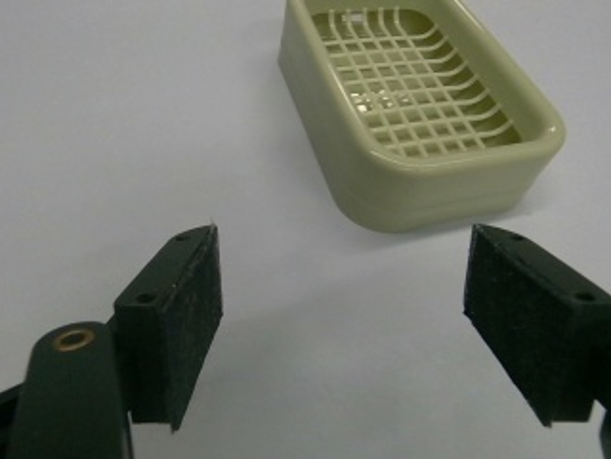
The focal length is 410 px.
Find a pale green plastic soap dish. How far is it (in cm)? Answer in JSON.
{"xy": [434, 127], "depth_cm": 16.8}
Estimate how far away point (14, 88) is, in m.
0.176
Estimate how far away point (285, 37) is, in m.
0.189
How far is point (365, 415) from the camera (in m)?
0.120
